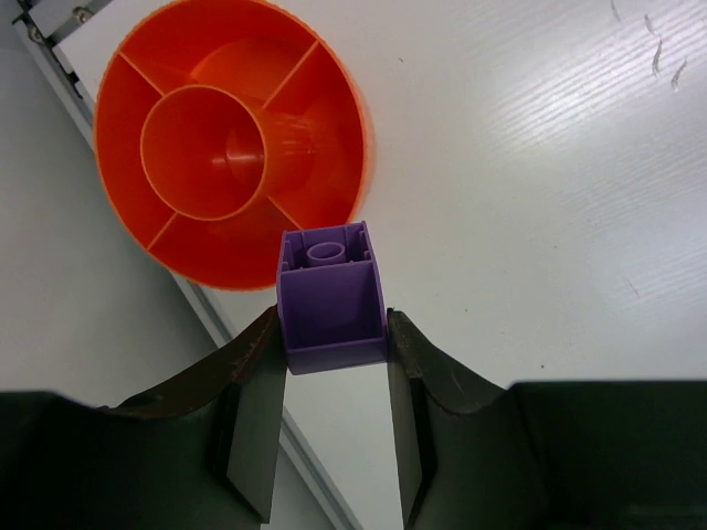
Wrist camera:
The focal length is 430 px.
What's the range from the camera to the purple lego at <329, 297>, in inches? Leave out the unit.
5.3
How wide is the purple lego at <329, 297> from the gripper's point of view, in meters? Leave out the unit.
0.032
